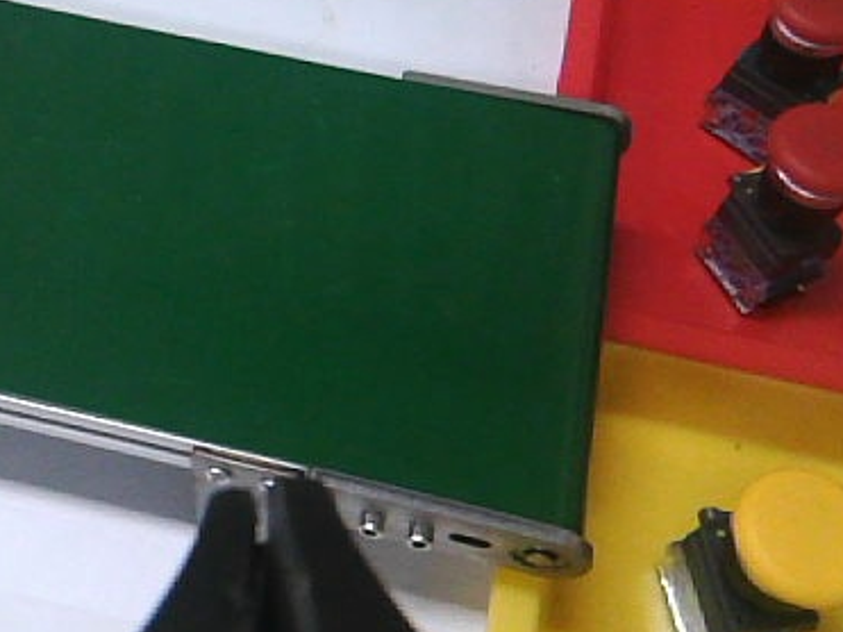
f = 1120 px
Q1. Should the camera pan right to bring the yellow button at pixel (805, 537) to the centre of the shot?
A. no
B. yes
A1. B

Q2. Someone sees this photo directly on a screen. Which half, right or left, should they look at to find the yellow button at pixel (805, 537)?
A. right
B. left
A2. A

